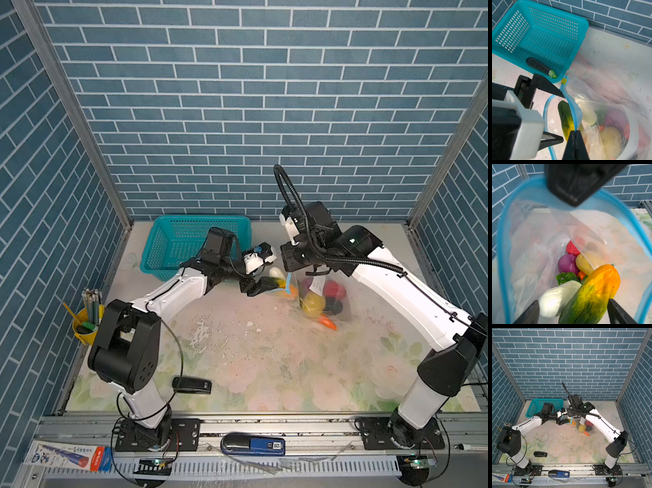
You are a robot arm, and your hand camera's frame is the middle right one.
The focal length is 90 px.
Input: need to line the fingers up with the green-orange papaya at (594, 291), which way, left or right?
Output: Right, as far as I can tell.
